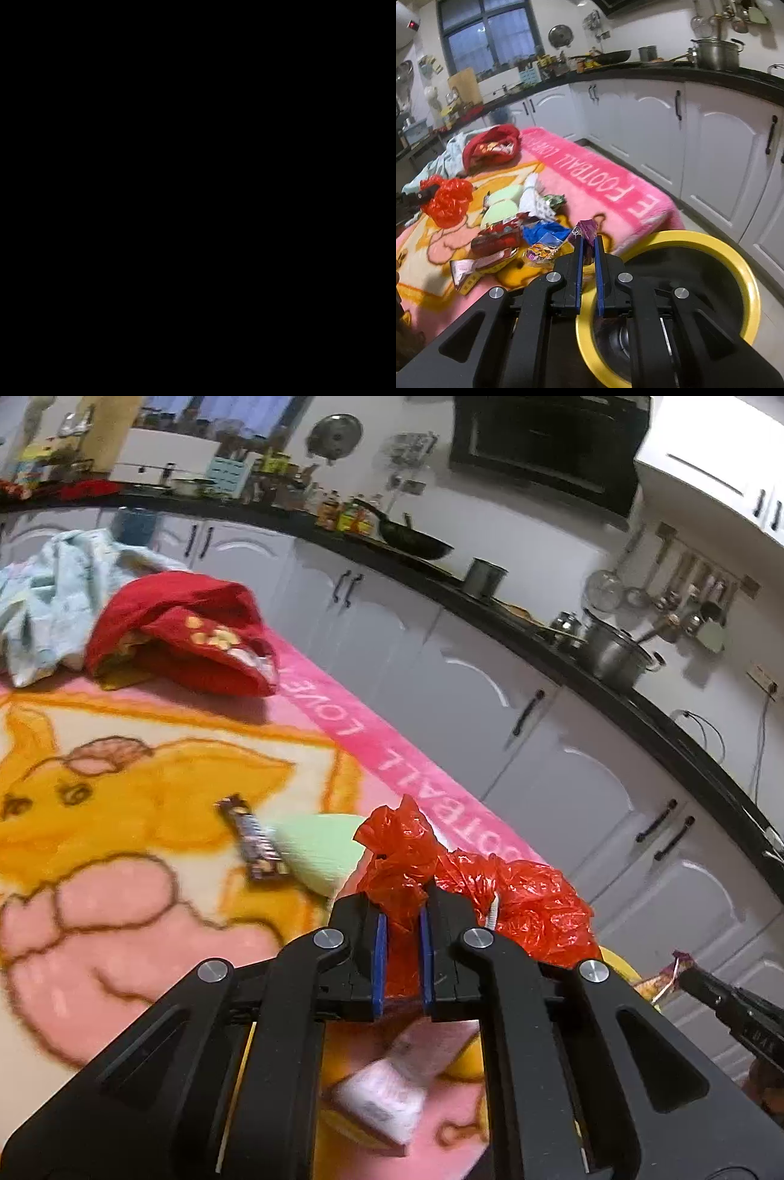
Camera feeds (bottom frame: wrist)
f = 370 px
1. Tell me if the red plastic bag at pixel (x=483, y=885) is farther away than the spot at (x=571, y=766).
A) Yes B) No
B) No
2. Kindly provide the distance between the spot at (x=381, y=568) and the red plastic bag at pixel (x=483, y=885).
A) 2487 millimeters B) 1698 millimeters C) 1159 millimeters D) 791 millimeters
C) 1159 millimeters
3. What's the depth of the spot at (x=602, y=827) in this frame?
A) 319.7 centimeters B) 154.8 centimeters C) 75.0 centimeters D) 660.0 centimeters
C) 75.0 centimeters
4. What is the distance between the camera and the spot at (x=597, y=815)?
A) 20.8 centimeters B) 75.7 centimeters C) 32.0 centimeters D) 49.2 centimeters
B) 75.7 centimeters
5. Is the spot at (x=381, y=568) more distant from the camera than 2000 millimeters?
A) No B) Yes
A) No
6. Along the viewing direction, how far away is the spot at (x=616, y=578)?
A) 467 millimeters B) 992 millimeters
B) 992 millimeters
